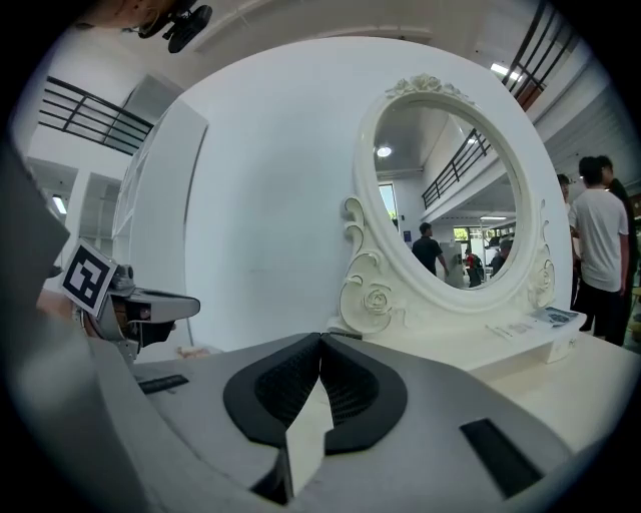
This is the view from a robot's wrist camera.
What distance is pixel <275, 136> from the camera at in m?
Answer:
About 0.446 meters
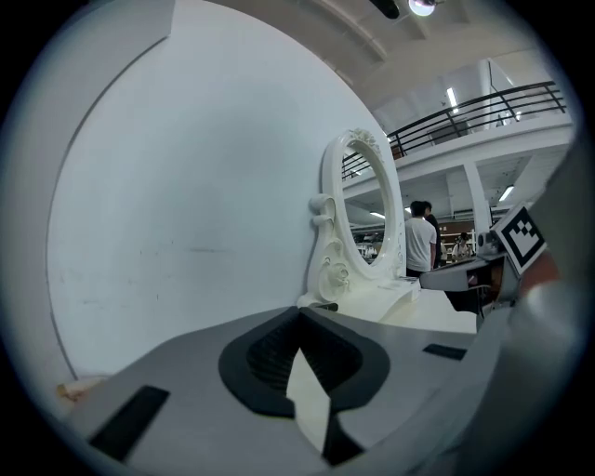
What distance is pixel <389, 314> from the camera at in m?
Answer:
About 0.434 meters
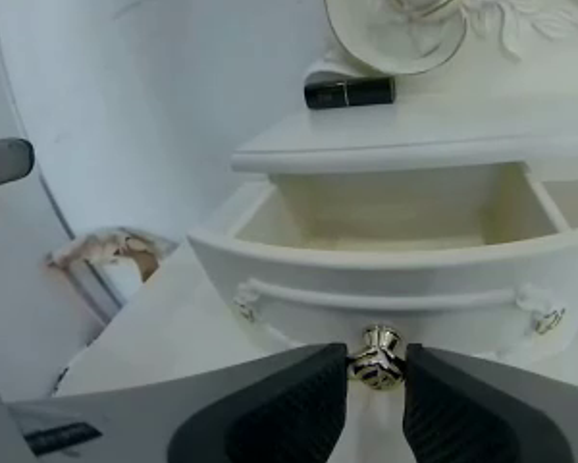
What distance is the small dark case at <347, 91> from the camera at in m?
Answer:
About 0.203 meters
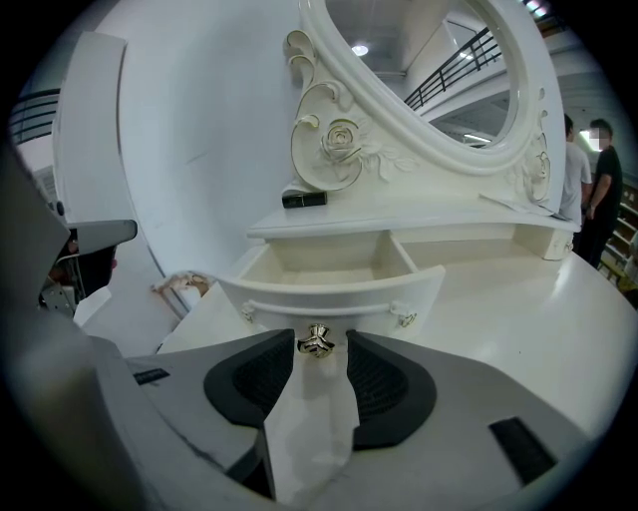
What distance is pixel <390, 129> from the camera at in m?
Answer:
About 0.179 meters
